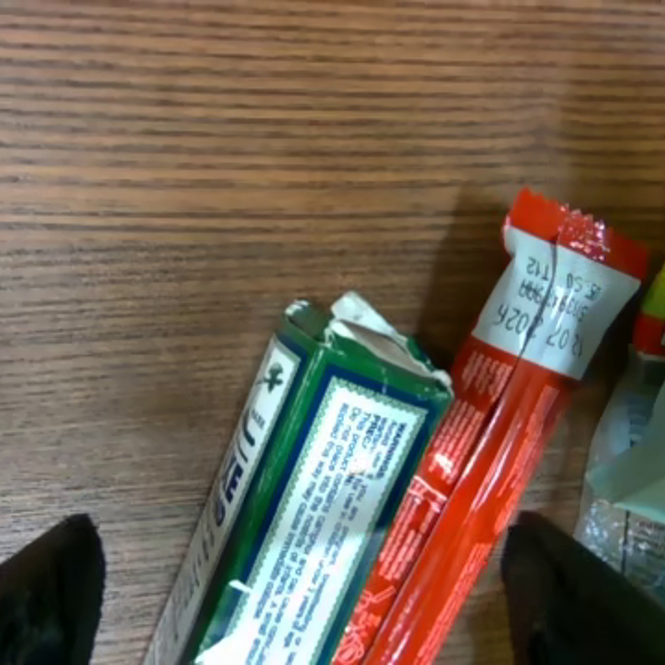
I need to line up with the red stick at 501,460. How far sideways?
4.2 centimetres to the right

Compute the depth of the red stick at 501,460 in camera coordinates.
12.6 centimetres

